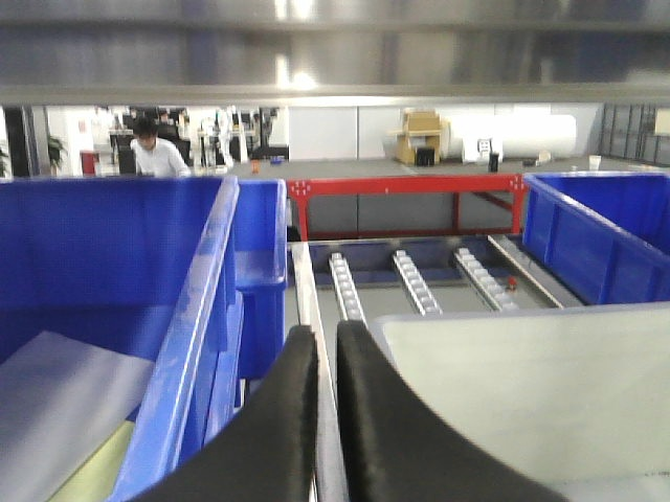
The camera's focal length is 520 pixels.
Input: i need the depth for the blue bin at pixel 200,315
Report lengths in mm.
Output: It's 305 millimeters away.
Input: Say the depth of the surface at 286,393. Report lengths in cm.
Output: 8.7 centimeters.
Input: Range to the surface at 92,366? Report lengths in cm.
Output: 49.2 centimeters from the camera.
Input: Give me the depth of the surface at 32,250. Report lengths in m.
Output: About 0.606 meters.
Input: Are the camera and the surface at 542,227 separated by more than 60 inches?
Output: No
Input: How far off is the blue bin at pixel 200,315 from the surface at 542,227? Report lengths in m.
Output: That's roughly 0.979 meters.
